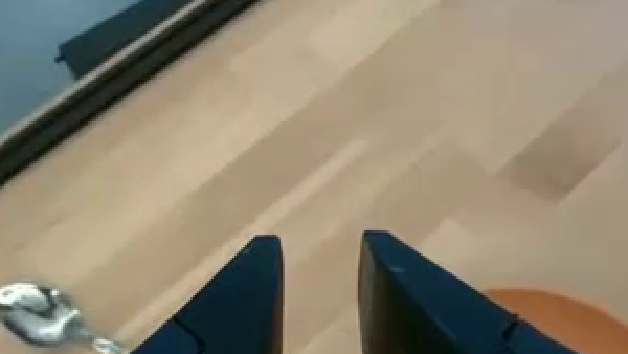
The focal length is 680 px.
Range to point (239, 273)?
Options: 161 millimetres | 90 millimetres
90 millimetres

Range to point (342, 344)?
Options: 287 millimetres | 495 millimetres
495 millimetres

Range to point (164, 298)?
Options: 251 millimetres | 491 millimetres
491 millimetres

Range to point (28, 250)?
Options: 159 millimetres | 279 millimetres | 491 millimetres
491 millimetres

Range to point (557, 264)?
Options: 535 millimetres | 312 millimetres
535 millimetres

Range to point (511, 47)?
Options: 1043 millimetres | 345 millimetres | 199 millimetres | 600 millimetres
600 millimetres

